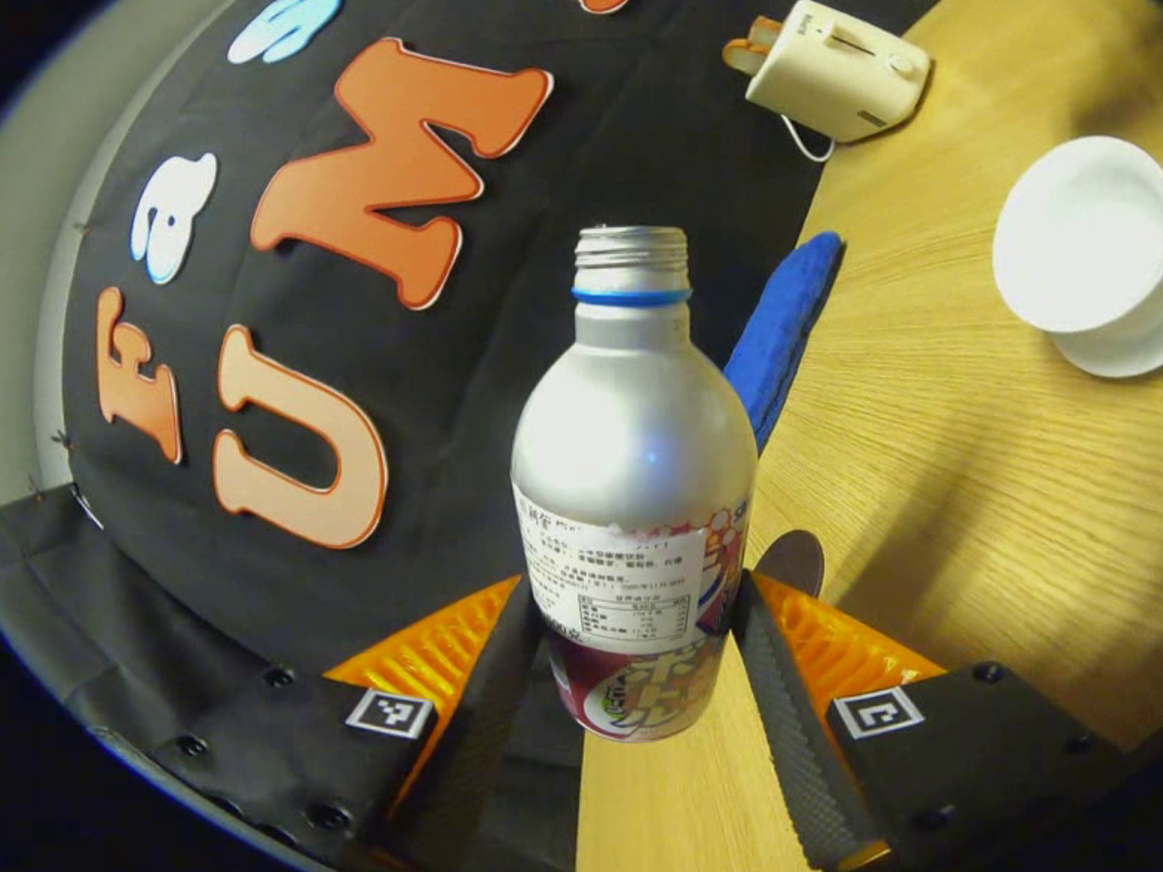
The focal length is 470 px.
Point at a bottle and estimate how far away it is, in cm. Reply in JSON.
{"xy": [636, 452], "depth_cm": 9.1}
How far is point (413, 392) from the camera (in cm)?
48.5
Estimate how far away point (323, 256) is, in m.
0.446
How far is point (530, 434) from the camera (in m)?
0.101
